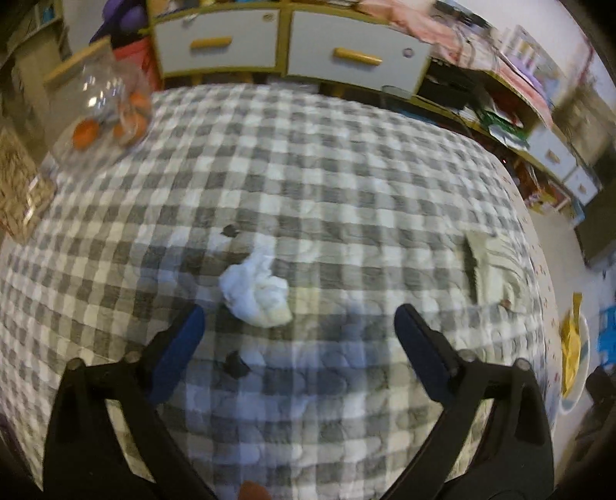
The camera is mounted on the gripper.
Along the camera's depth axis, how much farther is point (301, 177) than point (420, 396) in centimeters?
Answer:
It's 7.1 centimetres farther away.
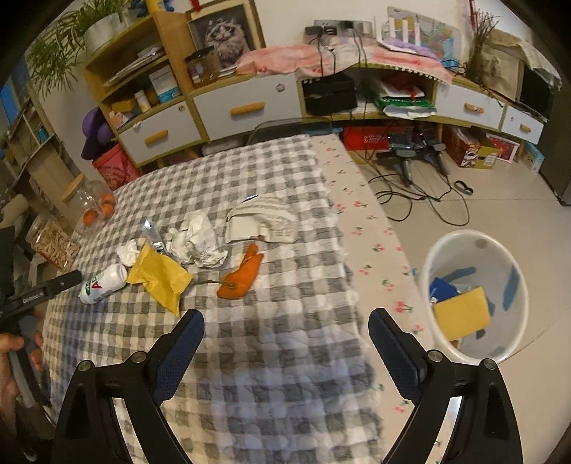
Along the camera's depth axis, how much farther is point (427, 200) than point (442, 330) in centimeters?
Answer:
It's 42.6 centimetres farther away.
